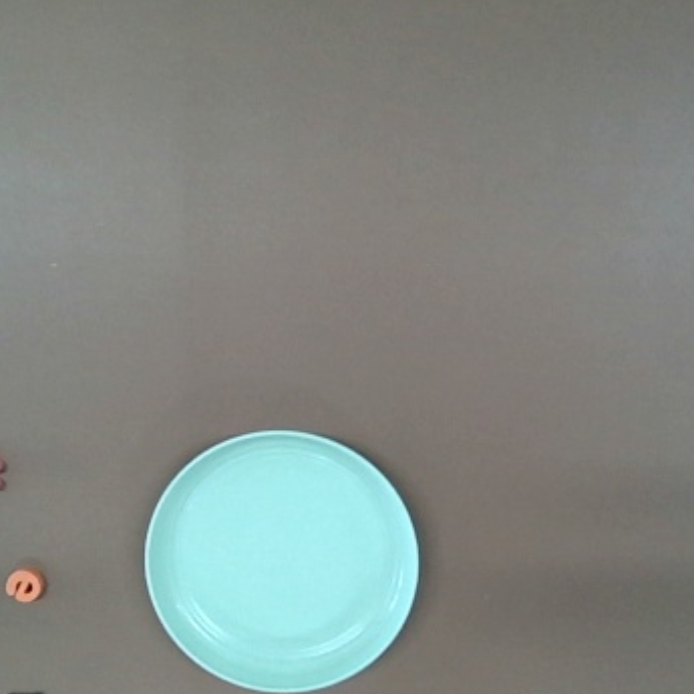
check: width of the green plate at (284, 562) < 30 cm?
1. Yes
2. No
1
